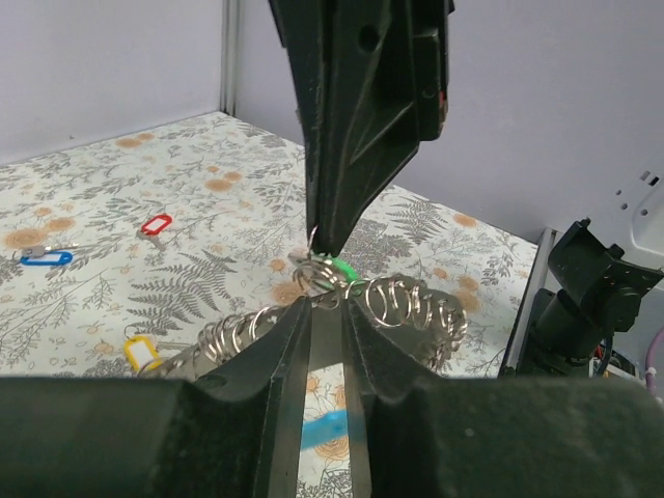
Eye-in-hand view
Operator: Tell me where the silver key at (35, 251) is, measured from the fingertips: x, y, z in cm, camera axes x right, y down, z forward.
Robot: (-32.9, -2.2, 29.5)
